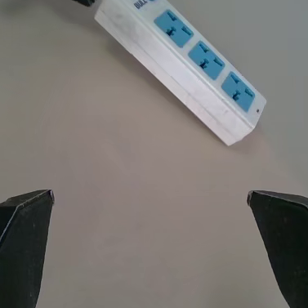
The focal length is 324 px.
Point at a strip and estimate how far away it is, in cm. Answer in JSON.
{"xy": [184, 56], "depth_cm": 28.8}
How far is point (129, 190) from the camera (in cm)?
25.9
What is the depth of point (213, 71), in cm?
30.1
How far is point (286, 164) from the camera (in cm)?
34.8
